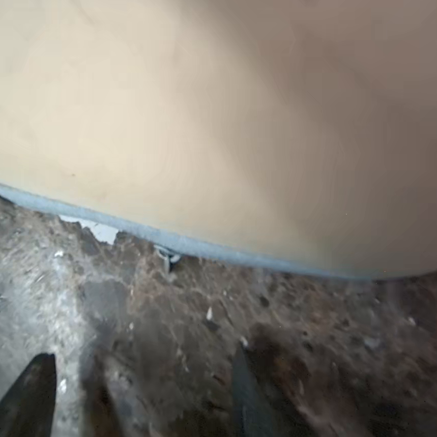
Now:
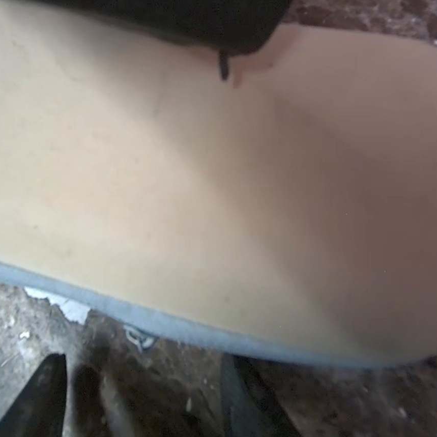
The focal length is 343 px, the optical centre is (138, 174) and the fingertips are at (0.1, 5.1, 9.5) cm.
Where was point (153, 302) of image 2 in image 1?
[178, 229]
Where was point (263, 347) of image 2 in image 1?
[275, 263]
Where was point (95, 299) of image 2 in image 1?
[130, 225]
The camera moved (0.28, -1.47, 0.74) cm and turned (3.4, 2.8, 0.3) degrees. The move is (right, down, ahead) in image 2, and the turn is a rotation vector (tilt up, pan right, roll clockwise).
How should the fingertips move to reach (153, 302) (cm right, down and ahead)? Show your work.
In image 1: (178, 229)
Lens distortion: small, but non-square pixels can throw off triangulation
Depth by eye ≈ 7.9 cm
Right of the camera ≈ 0.3 cm
Down from the camera ≈ 2.7 cm
From the fingertips = (right, down, depth) - fingertips = (0.3, 2.7, 7.9) - (0.1, 5.1, 9.5) = (0.2, -2.4, -1.6) cm
Would the fingertips close on that exact spot? no
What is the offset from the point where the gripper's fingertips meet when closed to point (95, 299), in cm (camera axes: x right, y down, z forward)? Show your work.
In image 1: (130, 225)
Lens distortion: small, but non-square pixels can throw off triangulation
Depth by eye ≈ 8.5 cm
Right of the camera ≈ -1.0 cm
Down from the camera ≈ 2.9 cm
From the fingertips = (right, down, depth) - fingertips = (-1.0, 2.9, 8.5) - (0.1, 5.1, 9.5) = (-1.1, -2.2, -1.0) cm
Would the fingertips close on that exact spot? no
